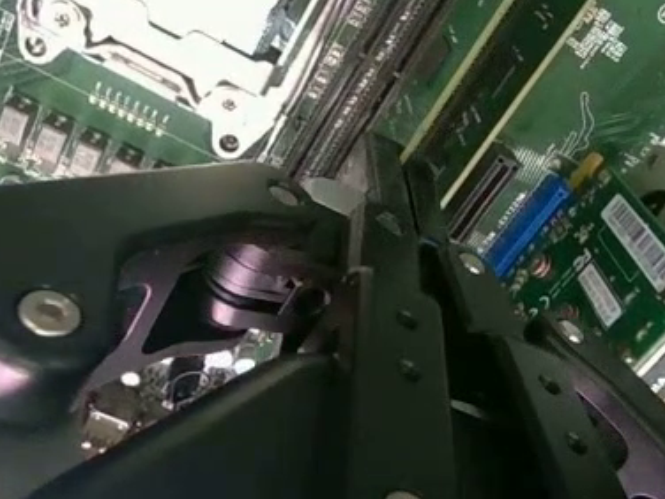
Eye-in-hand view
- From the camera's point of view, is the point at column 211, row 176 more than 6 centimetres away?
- Yes.
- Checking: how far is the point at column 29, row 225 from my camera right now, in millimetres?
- 82 millimetres.
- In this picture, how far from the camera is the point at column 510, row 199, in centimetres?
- 20.3 centimetres.
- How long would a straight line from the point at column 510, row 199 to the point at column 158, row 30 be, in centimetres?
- 10.8 centimetres.
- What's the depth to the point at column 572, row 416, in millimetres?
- 91 millimetres.
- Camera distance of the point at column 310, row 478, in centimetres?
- 7.2 centimetres.
